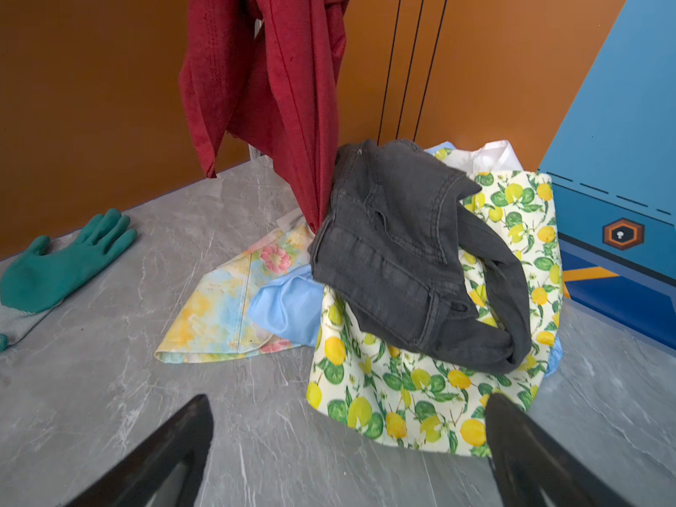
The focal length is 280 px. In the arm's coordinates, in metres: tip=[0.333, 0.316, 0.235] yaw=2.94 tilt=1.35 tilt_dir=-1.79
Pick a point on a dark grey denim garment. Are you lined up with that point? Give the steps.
Dark grey denim garment: at (408, 263)
Spot straight below the gripper: below the image
Gap right in the image ≈ 0.069 m
Gap up in the image ≈ 0.166 m
Image right, in the arm's axes = (cos(yaw), sin(yaw)) = (cos(2.94), sin(2.94)) = (-0.980, 0.200)
Image up, in the arm's axes = (-sin(yaw), cos(yaw)) = (-0.200, -0.980)
Move = gap right × image right + gap up × image up = 0.069 × (-0.980, 0.200) + 0.166 × (-0.200, -0.980) = (-0.101, -0.149) m
Target = tip + move = (0.333, 0.316) + (-0.101, -0.149) = (0.232, 0.167) m
Length of the move = √((-0.101)² + (-0.149)²) = 0.180 m
Lined up (within 0.02 m)? 0.180 ≥ 0.02, so no
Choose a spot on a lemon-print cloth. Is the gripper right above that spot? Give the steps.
Lemon-print cloth: at (412, 395)
Spot straight below the gripper: below the image
Gap right in the image ≈ 0.084 m
Gap up in the image ≈ 0.093 m
Image right, in the arm's axes = (cos(yaw), sin(yaw)) = (cos(2.94), sin(2.94)) = (-0.980, 0.200)
Image up, in the arm's axes = (-sin(yaw), cos(yaw)) = (-0.200, -0.980)
Move = gap right × image right + gap up × image up = 0.084 × (-0.980, 0.200) + 0.093 × (-0.200, -0.980) = (-0.101, -0.074) m
Target = tip + move = (0.333, 0.316) + (-0.101, -0.074) = (0.232, 0.242) m
Length of the move = √((-0.101)² + (-0.074)²) = 0.125 m
Lined up (within 0.02 m)? 0.125 ≥ 0.02, so no
